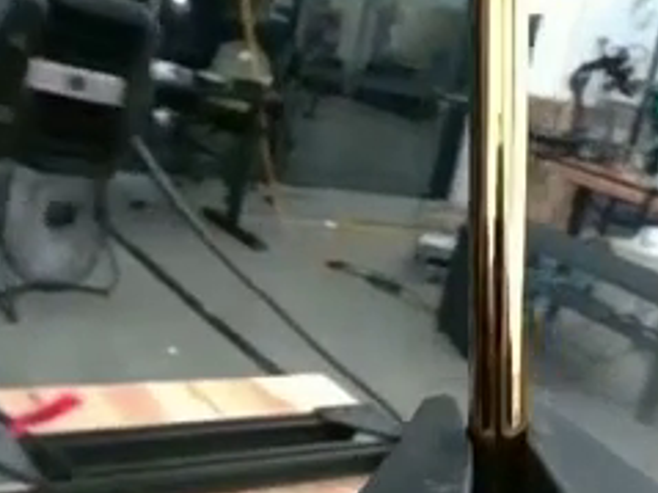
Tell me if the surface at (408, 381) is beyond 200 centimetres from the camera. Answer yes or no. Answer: yes
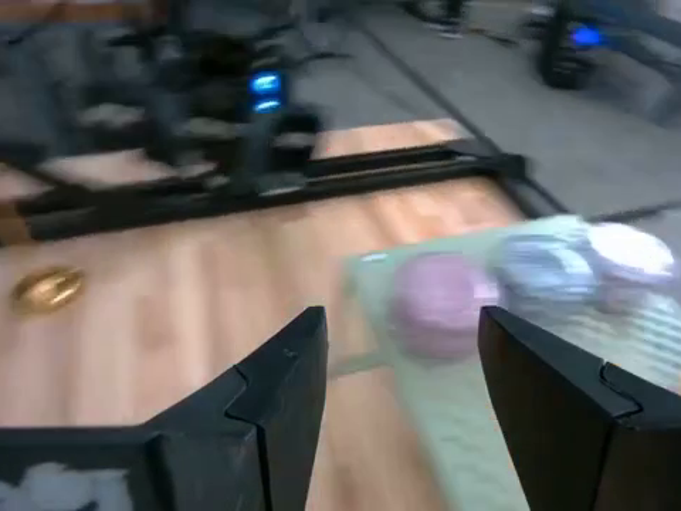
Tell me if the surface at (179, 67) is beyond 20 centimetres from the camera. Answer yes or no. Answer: yes
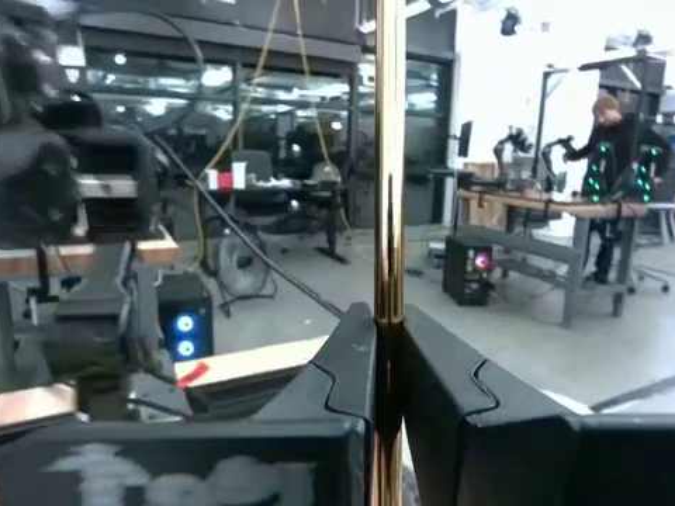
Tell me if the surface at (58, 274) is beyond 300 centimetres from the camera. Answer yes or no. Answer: no
